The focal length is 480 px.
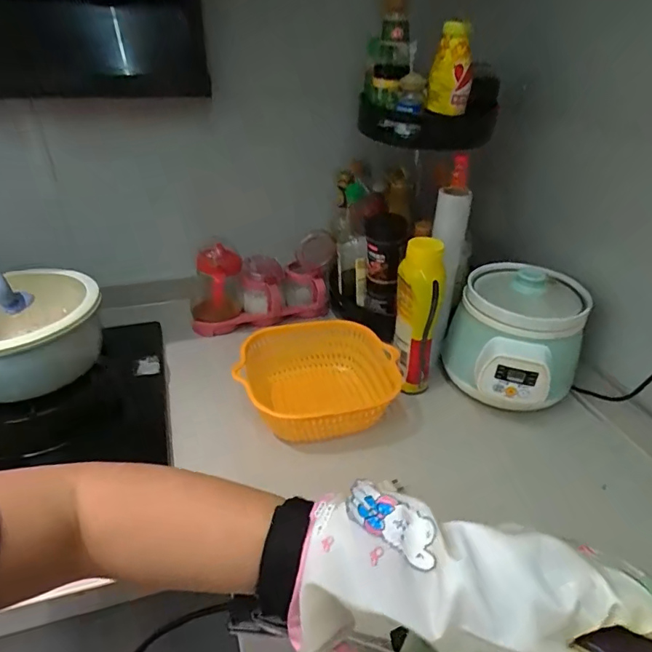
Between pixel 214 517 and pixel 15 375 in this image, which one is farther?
pixel 15 375

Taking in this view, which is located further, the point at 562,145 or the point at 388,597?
the point at 562,145

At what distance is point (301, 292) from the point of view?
3.224 feet

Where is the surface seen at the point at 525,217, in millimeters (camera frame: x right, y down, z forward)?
(415, -224, 998)

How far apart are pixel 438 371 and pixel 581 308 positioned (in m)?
0.24

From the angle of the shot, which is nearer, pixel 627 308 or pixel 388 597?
pixel 388 597

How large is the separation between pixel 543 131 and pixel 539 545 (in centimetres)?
83.0

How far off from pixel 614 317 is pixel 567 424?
468 mm

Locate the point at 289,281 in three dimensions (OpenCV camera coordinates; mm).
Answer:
(-72, -90, 967)

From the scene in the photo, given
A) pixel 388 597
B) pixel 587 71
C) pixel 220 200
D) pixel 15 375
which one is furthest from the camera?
pixel 220 200

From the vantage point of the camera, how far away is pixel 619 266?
1.01 metres

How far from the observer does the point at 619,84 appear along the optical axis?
80.6 centimetres

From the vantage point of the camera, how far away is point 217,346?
0.93 metres

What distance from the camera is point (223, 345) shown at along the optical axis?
0.94 metres

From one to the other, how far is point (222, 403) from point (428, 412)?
14.93 inches

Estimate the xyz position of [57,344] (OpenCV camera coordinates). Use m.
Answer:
(-0.354, 0.025, 0.635)

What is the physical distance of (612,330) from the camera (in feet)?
3.46

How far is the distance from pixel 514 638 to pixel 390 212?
70.9 centimetres

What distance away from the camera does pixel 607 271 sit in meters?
1.02

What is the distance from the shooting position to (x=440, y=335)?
82.6 centimetres

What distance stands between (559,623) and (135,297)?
2.943 ft

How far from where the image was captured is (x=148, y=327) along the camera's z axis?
2.952ft

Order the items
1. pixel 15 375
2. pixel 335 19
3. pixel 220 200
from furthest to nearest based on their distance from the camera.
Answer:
1. pixel 220 200
2. pixel 335 19
3. pixel 15 375
